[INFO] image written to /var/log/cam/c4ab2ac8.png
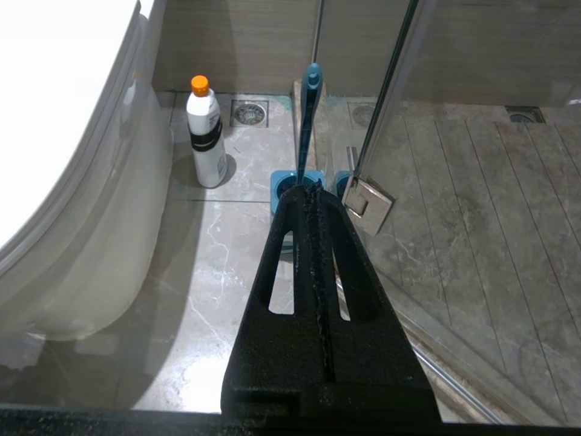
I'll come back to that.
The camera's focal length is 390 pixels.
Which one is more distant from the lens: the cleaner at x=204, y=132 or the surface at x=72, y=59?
the cleaner at x=204, y=132
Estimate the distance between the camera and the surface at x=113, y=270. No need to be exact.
23 inches
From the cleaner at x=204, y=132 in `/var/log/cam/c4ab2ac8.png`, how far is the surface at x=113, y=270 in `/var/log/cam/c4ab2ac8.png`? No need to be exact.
11 inches
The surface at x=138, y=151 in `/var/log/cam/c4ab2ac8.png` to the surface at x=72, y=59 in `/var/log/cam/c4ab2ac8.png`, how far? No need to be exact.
7 inches
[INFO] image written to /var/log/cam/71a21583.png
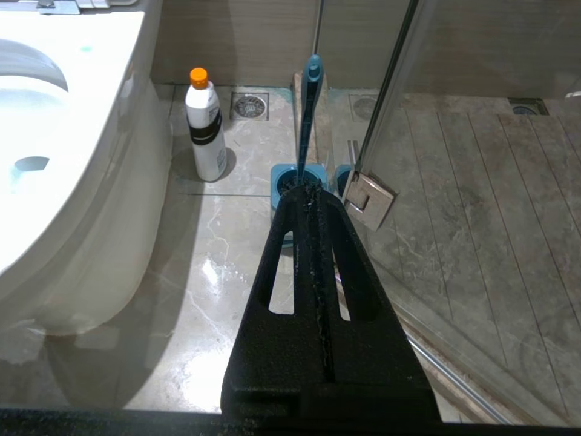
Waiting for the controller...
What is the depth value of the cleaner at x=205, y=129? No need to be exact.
27 inches
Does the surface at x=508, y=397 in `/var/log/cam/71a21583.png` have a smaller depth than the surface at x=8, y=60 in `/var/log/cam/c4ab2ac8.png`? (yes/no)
no
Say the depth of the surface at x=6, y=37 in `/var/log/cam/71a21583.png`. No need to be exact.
20 inches
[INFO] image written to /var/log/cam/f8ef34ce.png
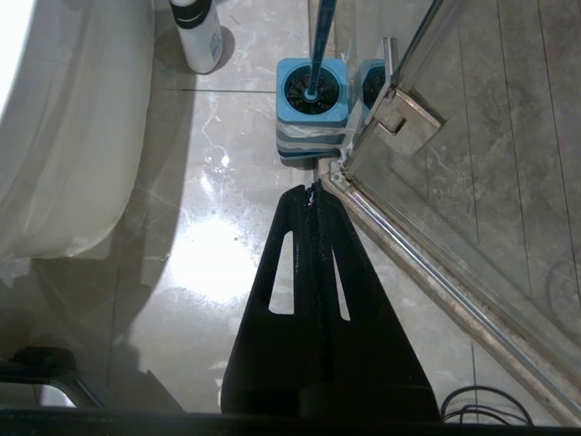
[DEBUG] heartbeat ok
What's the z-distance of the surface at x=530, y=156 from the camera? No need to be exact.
14 inches
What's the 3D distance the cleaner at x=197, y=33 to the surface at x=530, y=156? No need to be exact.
18 inches
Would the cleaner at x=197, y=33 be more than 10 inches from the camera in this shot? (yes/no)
yes
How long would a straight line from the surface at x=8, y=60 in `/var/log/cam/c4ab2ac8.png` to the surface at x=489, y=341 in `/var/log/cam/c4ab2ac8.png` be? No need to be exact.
27 inches
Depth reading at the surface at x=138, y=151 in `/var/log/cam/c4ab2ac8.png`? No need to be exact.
23 inches
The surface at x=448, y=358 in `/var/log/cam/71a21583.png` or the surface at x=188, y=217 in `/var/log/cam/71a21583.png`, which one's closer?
the surface at x=448, y=358 in `/var/log/cam/71a21583.png`
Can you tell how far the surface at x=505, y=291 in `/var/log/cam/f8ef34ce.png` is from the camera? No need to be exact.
20 inches
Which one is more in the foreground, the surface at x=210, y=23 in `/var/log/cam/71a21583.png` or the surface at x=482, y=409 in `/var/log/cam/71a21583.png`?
the surface at x=482, y=409 in `/var/log/cam/71a21583.png`
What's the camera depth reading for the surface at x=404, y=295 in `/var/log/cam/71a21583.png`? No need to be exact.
23 inches
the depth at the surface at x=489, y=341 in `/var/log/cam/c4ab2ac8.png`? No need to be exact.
21 inches
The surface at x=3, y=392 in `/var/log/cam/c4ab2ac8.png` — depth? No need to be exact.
23 inches
